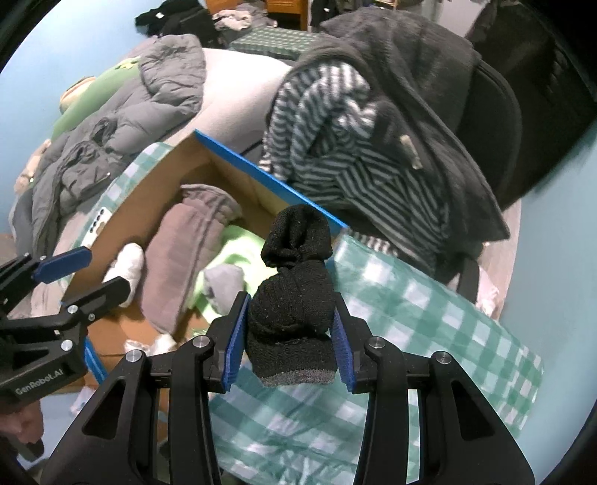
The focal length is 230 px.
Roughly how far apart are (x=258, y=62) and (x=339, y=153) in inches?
34.65

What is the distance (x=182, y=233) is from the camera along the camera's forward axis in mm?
265

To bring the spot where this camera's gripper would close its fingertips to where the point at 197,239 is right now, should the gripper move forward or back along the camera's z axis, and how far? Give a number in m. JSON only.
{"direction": "forward", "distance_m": 0.140}

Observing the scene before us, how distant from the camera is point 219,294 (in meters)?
0.246

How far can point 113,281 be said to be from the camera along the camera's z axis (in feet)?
0.368

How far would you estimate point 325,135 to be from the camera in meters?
0.421

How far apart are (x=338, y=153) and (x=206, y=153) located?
0.876 feet

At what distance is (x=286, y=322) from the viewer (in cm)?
9.0

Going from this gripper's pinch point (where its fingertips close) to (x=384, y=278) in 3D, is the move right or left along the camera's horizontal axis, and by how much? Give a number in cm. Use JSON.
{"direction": "right", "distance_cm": 12.3}

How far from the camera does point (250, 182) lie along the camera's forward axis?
265 millimetres

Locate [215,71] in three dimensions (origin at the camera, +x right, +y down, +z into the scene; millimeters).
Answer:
(-374, -863, 890)

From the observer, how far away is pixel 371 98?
0.303 m

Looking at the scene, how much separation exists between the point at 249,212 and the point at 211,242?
0.074 metres

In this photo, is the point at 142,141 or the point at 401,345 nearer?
the point at 401,345

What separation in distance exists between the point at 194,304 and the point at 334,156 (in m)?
0.371

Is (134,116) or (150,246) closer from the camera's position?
(150,246)

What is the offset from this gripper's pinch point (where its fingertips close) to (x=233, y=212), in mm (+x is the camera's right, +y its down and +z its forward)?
(-71, -74, 156)

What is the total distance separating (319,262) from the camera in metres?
0.109

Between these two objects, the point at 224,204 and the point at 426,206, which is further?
the point at 426,206

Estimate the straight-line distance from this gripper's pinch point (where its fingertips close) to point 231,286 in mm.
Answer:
138

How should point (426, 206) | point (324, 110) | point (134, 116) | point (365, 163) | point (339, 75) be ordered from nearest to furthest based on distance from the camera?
point (339, 75) → point (324, 110) → point (426, 206) → point (365, 163) → point (134, 116)

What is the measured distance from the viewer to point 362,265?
0.288 m

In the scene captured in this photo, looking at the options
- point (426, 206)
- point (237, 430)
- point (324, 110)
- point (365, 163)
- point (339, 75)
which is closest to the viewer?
point (237, 430)

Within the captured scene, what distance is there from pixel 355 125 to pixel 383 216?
0.229 m

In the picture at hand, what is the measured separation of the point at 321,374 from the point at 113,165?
0.979m

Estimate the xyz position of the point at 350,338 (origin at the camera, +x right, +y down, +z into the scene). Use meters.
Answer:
(0.023, 0.035, 0.077)

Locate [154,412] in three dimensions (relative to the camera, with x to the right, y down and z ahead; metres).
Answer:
(-0.043, 0.055, 0.049)
